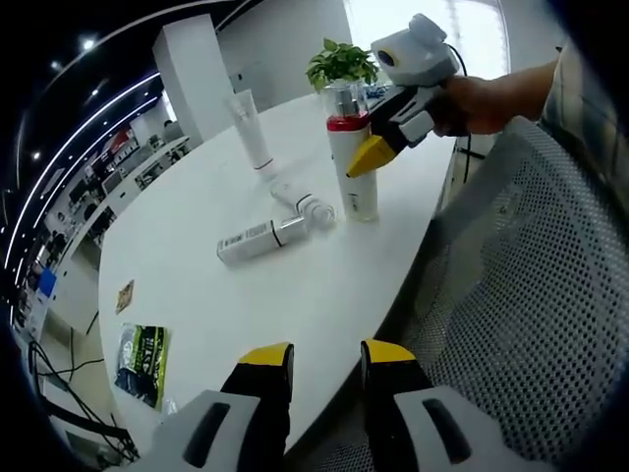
**What distance is pixel (223,134) from the camera at? No need to be exact. Tell me briefly.**
Pixel (223,134) is at a depth of 90 cm.

**Tell me how far it is between pixel (291,82) and pixel (156,181). No need to be exact. Tell me briefly.**
Pixel (156,181) lies at a distance from pixel (291,82) of about 252 cm.

**How far does the camera sit from pixel (280,94)? No need to be exact. Tell me briefly.**
Along the camera's viewing axis, pixel (280,94) is 242 cm out.

**Say how far pixel (179,140) is from pixel (206,298). No need to be exact. Tell me briefly.**
A straight line from pixel (179,140) to pixel (206,298) would be 279 cm long.

**Which one is closer up, pixel (291,82) or pixel (179,140)? Tell me briefly.**
Of pixel (291,82) and pixel (179,140), the lower depth value goes to pixel (179,140).

**Need the farther of pixel (206,298) and pixel (156,181) from the camera. Tell me briefly.**
Of pixel (206,298) and pixel (156,181), the more remote from the camera is pixel (156,181).

